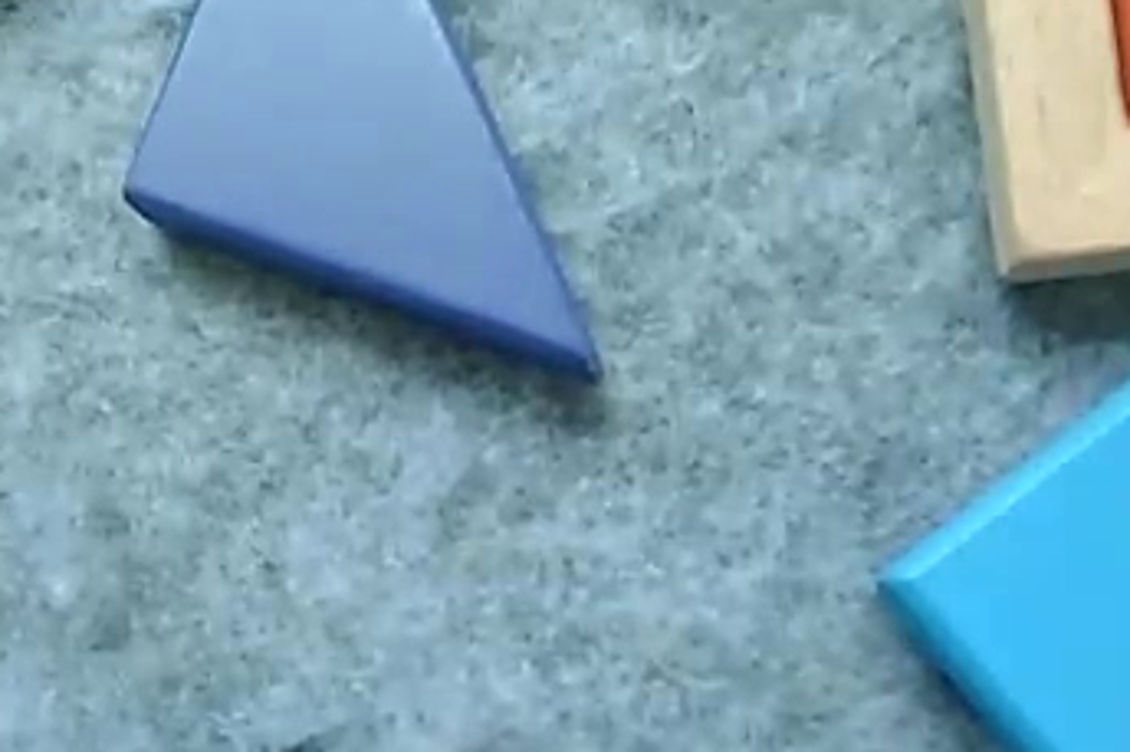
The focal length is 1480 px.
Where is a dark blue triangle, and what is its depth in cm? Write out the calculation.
Pixel: (353, 100)
Opposite edges: (136, 205), (466, 57)
Apparent size = √((466 − 136)² + (205 − 57)²) = 362 px
Actual size ≈ 3.2 cm
Distance from the camera = focal length × actual size ÷ apparent size = 1480 × 3.2 ÷ 362 = 13.1 cm
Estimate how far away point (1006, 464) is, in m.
0.128
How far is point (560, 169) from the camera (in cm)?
13.6
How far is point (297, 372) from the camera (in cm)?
13.9
